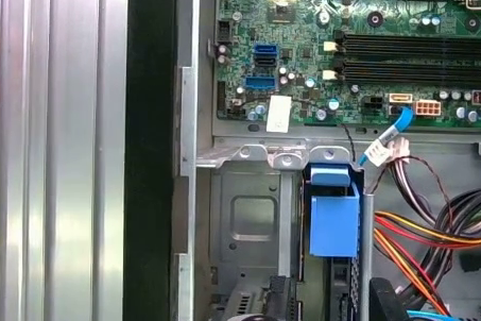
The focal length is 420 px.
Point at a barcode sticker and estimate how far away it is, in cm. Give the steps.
Location: (280, 103)
Endpoints: (276, 132), (281, 96)
Size in pixels = √((281 − 276)² + (132 − 96)²) = 36 px
Real size ≈ 2.3 cm
Distance from the camera = focal length × real size / size in pixels = 420 × 2.3 / 36 = 26.8 cm
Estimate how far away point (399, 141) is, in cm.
32.0
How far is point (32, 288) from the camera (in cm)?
33.9
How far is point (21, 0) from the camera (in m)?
0.335
